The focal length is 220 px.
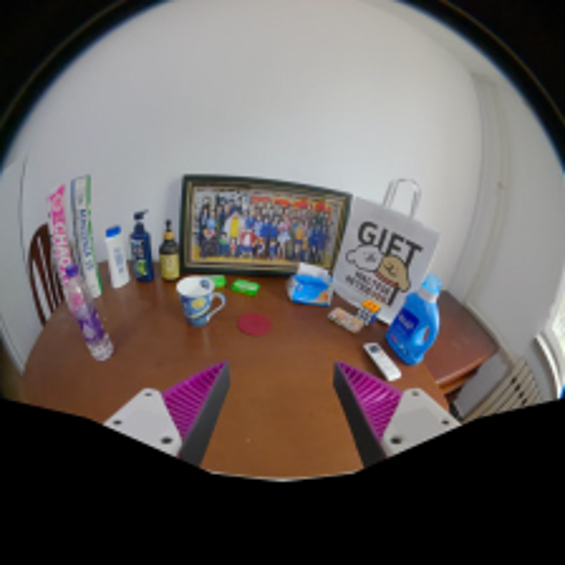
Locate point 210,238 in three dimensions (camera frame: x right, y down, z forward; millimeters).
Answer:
(-252, -148, 721)

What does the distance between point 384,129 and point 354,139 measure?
0.546 feet

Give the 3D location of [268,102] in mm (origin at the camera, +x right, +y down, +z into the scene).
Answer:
(-53, -626, 574)

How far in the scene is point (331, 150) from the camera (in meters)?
0.707

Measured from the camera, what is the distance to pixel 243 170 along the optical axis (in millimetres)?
694

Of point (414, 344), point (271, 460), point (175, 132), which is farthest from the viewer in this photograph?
point (175, 132)

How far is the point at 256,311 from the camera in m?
0.628

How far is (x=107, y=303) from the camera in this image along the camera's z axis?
1.661 feet

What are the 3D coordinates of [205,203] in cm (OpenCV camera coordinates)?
(-26.3, -26.3, 67.6)

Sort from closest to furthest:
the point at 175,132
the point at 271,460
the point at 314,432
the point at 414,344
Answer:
the point at 271,460, the point at 314,432, the point at 414,344, the point at 175,132

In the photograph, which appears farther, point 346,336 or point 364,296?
point 364,296

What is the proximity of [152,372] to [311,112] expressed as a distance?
92.1cm

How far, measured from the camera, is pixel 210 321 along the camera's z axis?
0.556 metres

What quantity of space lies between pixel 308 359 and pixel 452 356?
648mm

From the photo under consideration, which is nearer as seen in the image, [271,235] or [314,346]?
[314,346]

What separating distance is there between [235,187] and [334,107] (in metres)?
0.492

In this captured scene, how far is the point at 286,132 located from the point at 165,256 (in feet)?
1.931

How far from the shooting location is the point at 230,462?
258 millimetres

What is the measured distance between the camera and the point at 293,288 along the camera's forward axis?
682mm

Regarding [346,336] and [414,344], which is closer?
[414,344]

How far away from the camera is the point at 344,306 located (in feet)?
2.381

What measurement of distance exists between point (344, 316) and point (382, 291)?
0.148m

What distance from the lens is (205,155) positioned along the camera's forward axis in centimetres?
63.6
